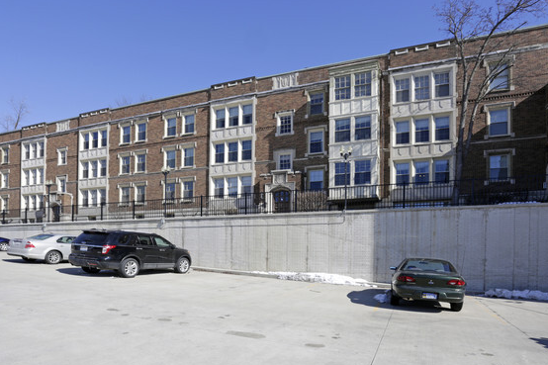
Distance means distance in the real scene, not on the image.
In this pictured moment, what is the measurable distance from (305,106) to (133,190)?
18.1 m

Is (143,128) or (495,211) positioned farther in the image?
(143,128)

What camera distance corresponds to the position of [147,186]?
34727 millimetres

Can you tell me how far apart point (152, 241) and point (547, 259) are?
15.1m

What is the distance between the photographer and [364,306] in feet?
34.7

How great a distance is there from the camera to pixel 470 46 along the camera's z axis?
23.8 m

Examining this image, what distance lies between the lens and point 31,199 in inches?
1696

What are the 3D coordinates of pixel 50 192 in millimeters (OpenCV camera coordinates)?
(-23334, 1049, 40571)

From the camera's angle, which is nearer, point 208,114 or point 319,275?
point 319,275

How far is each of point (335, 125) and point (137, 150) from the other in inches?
770

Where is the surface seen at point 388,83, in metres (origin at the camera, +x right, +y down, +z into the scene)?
(7.88, -6.81, 25.93)

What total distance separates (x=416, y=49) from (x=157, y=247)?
2071 centimetres

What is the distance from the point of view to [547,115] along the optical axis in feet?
70.4

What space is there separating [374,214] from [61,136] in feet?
123

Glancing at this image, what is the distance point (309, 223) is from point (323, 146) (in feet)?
34.9

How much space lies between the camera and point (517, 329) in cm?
795

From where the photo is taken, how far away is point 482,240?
14.7m

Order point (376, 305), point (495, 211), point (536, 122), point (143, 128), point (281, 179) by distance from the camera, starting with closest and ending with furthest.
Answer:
point (376, 305)
point (495, 211)
point (536, 122)
point (281, 179)
point (143, 128)

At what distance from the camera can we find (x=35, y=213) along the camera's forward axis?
40.7m

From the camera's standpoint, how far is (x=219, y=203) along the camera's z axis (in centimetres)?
2721

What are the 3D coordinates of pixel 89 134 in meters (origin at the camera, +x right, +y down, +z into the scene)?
(-18.93, -4.97, 39.75)

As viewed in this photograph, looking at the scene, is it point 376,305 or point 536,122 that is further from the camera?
point 536,122

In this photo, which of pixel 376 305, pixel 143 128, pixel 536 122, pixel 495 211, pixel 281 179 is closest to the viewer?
pixel 376 305
